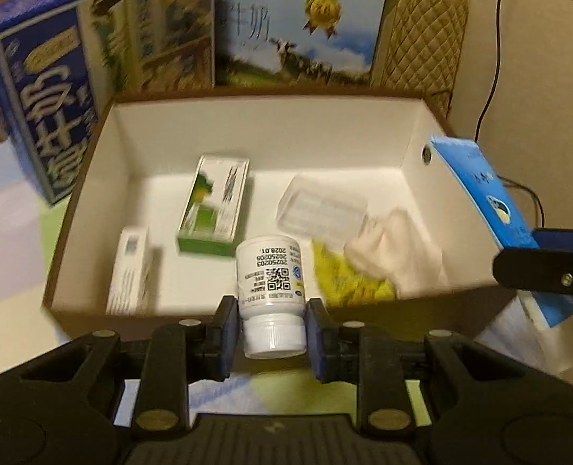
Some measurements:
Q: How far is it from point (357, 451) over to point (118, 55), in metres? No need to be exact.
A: Approximately 0.43 metres
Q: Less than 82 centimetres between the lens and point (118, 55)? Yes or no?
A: Yes
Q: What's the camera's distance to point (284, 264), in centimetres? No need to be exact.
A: Approximately 15 centimetres
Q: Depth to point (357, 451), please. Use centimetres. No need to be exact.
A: Approximately 6 centimetres
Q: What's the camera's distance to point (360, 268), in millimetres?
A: Approximately 358 millimetres
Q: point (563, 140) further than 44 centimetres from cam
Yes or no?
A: Yes
